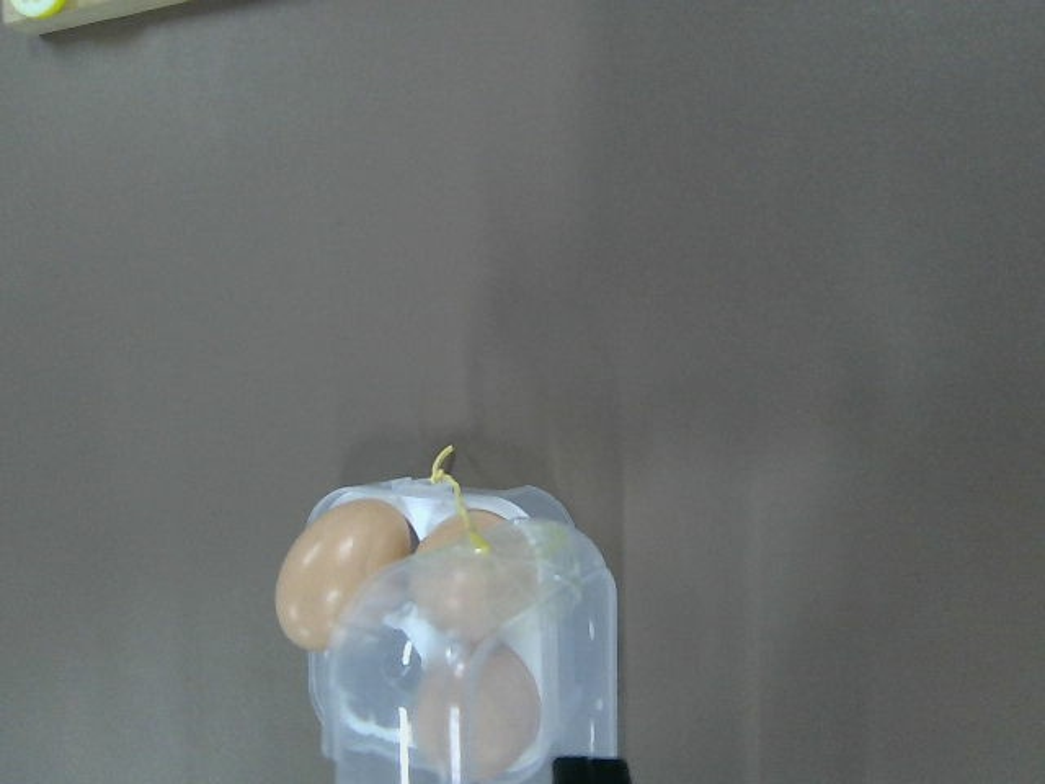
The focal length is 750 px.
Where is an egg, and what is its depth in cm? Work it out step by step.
Position in the image: (361, 538)
Opposite edges: (281, 626), (390, 504)
Apparent size = sqrt((390 - 281)^2 + (626 - 504)^2) = 164 px
Physical size: about 5.7 cm
Depth = focal length * physical size / apparent size = 750 * 5.7 / 164 = 26.1 cm
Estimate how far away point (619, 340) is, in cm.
27.3
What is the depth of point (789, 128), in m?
0.244
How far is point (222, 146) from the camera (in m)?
0.349
